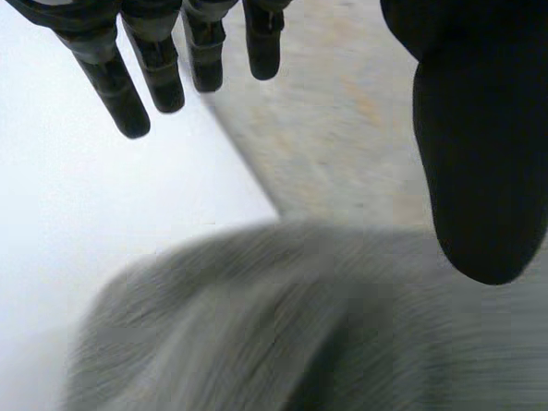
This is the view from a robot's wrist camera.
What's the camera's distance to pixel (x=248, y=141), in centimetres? 65.1cm
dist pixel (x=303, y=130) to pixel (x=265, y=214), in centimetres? 15.4cm
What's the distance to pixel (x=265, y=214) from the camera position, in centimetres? 61.0cm
